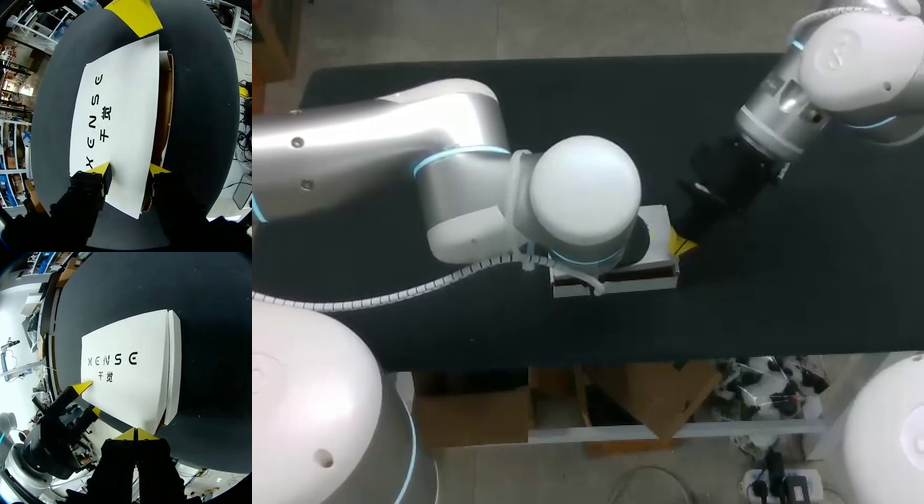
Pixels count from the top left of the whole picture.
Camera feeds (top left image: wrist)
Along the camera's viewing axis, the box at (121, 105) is 10.9 centimetres out.
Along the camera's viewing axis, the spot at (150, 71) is 9.2 centimetres out.
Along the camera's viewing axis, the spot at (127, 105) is 10.5 centimetres out.
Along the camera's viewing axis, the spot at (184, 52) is 12.5 centimetres out.
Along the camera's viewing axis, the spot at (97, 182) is 7.3 centimetres out.
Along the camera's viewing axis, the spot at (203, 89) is 11.4 centimetres out.
